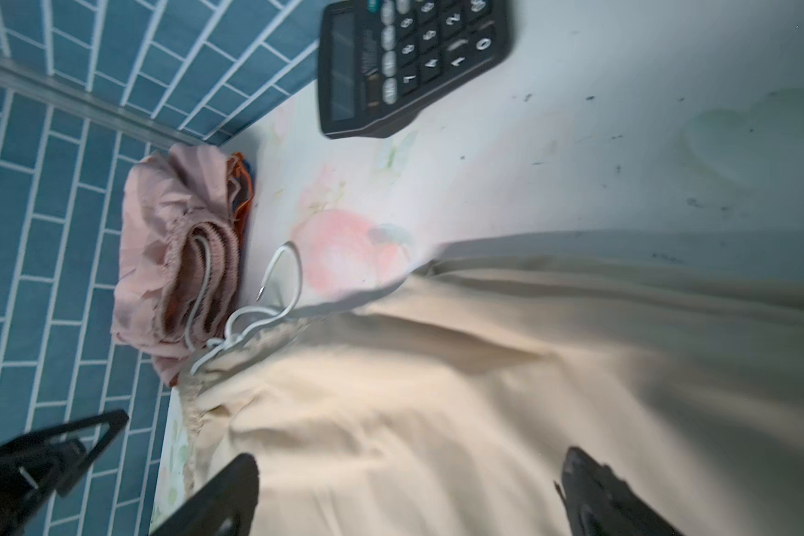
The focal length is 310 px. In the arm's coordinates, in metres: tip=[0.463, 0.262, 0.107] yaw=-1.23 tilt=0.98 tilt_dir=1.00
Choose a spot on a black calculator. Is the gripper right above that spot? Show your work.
Black calculator: at (401, 50)
Going straight down, the gripper lands at: (515, 426)
Offset right in the image ~ -0.045 m
Offset up in the image ~ 0.228 m
Image right, in the arm's axes = (cos(yaw), sin(yaw)) = (cos(-1.23), sin(-1.23)) = (0.334, -0.942)
Image up, in the arm's axes = (-sin(yaw), cos(yaw)) = (0.942, 0.334)
Move = offset right * image right + offset up * image up = -0.045 * (0.334, -0.942) + 0.228 * (0.942, 0.334) = (0.200, 0.119) m
Target = tip + move = (0.463, 0.262) + (0.200, 0.119) = (0.663, 0.381) m
Distance to move = sqrt(0.200**2 + 0.119**2) = 0.233 m
Lined up (within 0.02 m)? 0.233 >= 0.02, so no
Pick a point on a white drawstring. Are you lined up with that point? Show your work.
White drawstring: at (220, 346)
Going straight down, the gripper lands at: (515, 426)
Offset right in the image ~ -0.287 m
Offset up in the image ~ 0.050 m
Image right, in the arm's axes = (cos(yaw), sin(yaw)) = (cos(-1.23), sin(-1.23)) = (0.334, -0.942)
Image up, in the arm's axes = (-sin(yaw), cos(yaw)) = (0.942, 0.334)
Move = offset right * image right + offset up * image up = -0.287 * (0.334, -0.942) + 0.050 * (0.942, 0.334) = (-0.049, 0.287) m
Target = tip + move = (0.463, 0.262) + (-0.049, 0.287) = (0.414, 0.549) m
Distance to move = sqrt((-0.049)**2 + 0.287**2) = 0.291 m
Lined up (within 0.02 m)? 0.291 >= 0.02, so no
